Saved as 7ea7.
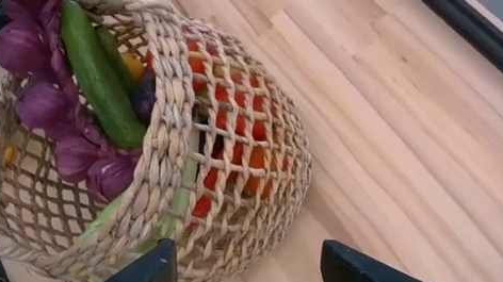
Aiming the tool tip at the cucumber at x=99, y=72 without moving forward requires thirteen centimetres left and five centimetres up.
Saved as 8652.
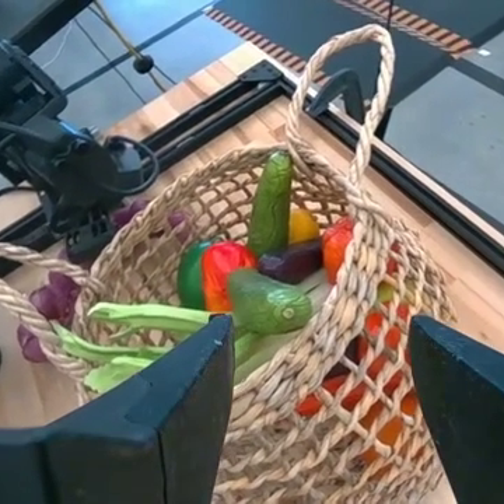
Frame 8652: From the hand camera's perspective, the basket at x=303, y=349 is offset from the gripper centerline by nine centimetres down.
